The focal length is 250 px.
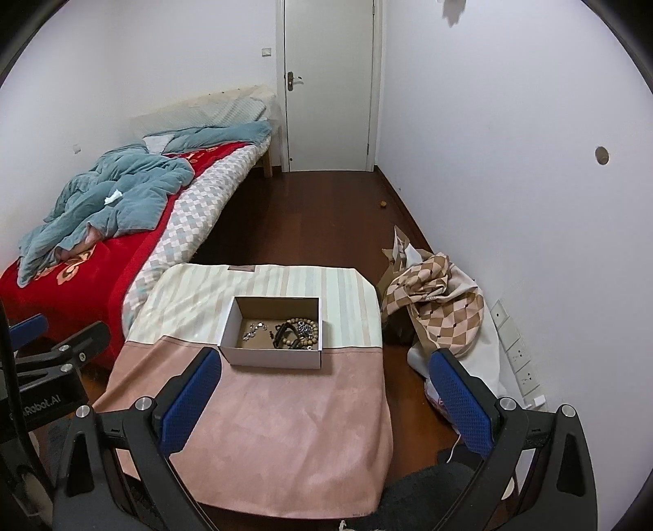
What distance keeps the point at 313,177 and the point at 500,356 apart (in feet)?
7.005

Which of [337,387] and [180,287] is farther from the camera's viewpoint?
[180,287]

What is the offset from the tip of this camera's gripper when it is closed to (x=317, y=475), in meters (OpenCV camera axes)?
(-0.013, 0.270, 0.173)

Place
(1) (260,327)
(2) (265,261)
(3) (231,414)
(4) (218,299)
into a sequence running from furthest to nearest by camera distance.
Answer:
(2) (265,261), (4) (218,299), (1) (260,327), (3) (231,414)

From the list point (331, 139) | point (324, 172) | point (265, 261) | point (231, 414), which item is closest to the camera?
point (231, 414)

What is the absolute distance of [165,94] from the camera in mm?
1591

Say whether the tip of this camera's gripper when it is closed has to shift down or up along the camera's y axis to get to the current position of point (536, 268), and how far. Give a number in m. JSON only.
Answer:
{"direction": "up", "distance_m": 0.063}

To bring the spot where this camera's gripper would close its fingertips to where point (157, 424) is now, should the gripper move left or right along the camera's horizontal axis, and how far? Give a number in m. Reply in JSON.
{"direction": "left", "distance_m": 0.055}

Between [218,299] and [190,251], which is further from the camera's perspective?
[190,251]

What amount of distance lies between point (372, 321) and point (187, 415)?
481 mm

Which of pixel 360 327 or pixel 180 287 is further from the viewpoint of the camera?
pixel 180 287

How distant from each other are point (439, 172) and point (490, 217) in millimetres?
481

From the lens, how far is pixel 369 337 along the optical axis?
0.500 meters

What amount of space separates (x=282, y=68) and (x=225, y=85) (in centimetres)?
54.9

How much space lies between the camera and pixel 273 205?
1.853 m

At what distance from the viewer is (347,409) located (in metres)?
0.390

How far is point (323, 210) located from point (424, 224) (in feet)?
2.428

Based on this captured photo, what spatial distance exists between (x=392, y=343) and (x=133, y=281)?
95.5 centimetres

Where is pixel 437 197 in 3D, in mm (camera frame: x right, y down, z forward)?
(605, -430, 1205)

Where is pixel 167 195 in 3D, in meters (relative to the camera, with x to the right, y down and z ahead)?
(-0.642, -0.336, 0.841)

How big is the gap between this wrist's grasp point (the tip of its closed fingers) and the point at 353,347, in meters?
0.371

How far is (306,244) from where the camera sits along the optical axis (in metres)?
1.495

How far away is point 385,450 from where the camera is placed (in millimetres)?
346

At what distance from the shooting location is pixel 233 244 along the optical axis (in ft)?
4.869

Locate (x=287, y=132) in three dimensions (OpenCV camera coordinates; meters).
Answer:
(-0.356, -1.382, 2.111)

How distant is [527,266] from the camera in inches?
23.39

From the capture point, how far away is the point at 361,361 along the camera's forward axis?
0.459m
